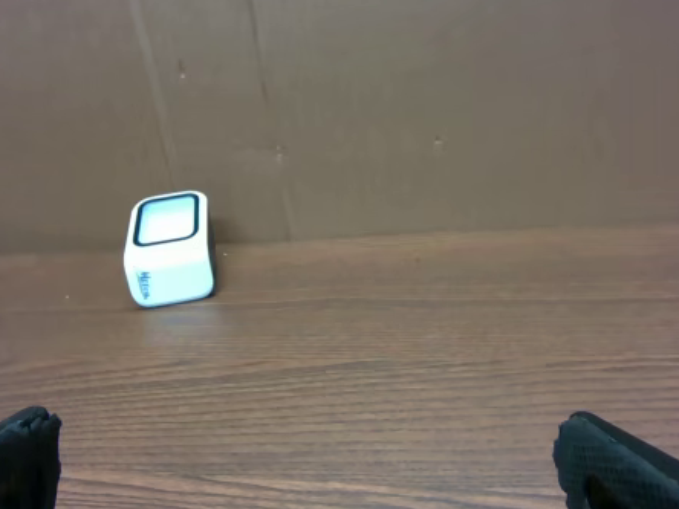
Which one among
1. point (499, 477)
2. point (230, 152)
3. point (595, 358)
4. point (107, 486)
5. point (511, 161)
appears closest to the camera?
point (499, 477)

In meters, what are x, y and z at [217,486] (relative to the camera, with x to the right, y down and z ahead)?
(-0.077, 0.147, 0.310)

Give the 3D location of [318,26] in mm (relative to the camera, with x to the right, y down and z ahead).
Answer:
(-23, -250, 541)

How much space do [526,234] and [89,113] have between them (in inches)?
22.35

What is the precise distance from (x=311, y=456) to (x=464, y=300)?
0.734ft

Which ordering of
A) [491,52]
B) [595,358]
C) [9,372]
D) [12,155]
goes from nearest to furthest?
[595,358] → [9,372] → [491,52] → [12,155]

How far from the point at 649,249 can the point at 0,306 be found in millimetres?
734

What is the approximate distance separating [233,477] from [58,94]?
54.8cm

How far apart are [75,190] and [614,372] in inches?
26.48

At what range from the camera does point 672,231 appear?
0.561m

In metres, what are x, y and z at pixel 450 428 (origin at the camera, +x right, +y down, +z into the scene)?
(0.074, 0.117, 0.334)

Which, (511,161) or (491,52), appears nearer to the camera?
(491,52)

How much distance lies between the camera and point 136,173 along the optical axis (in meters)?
0.652

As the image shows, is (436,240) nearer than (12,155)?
Yes

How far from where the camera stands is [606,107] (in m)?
0.537

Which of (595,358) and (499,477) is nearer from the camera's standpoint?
(499,477)

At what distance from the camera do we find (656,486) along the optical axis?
70 millimetres

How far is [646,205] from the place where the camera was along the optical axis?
0.576 metres

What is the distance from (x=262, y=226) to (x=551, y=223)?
361 millimetres

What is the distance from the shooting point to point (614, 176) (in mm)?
567

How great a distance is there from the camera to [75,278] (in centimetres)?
62.4

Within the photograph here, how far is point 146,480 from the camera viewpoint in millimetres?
320

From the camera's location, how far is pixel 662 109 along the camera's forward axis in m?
0.530
